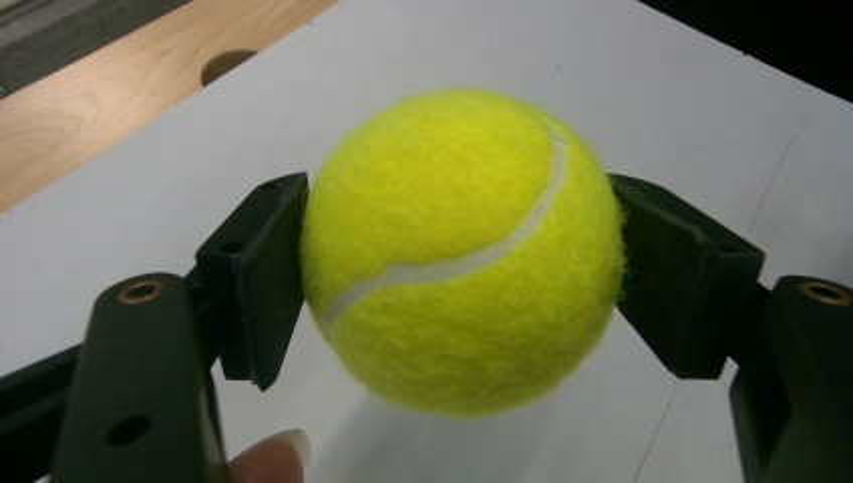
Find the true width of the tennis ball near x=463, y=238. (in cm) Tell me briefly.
In reality, the tennis ball near x=463, y=238 is 6.7cm wide.

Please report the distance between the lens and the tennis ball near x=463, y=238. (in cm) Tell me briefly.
The tennis ball near x=463, y=238 appears at a camera distance of 7.7cm.

